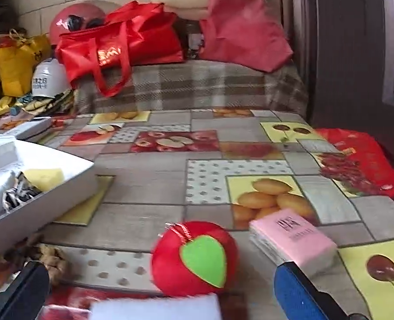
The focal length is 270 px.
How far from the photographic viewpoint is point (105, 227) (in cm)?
27.1

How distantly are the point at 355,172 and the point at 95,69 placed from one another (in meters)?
0.73

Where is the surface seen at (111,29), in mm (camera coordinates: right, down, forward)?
(-253, -420, 754)

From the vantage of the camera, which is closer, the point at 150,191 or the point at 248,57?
the point at 150,191

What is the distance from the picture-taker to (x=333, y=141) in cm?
72.4

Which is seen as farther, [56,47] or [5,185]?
[56,47]

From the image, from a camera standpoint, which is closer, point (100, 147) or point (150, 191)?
point (150, 191)

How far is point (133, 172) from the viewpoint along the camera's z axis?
0.39 metres

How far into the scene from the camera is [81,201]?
309mm

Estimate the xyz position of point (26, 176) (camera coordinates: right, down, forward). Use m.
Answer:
(-0.225, 0.018, 0.310)

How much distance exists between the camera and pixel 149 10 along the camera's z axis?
0.74 m

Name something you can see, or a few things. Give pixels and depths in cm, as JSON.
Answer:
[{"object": "helmet", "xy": [48, 79], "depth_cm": 87.6}, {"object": "pink tissue pack", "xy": [294, 242], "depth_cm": 21.0}, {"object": "red plush apple", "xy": [195, 261], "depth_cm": 16.5}, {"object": "red bag", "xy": [366, 160], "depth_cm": 62.7}, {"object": "fruit-print cloth", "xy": [208, 169], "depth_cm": 40.0}]

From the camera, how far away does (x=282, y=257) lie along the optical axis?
0.686 ft

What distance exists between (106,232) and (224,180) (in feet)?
0.57

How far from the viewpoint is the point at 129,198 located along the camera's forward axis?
326mm

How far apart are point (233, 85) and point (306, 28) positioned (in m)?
0.34

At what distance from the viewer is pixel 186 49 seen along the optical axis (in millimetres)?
924

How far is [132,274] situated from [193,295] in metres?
0.07
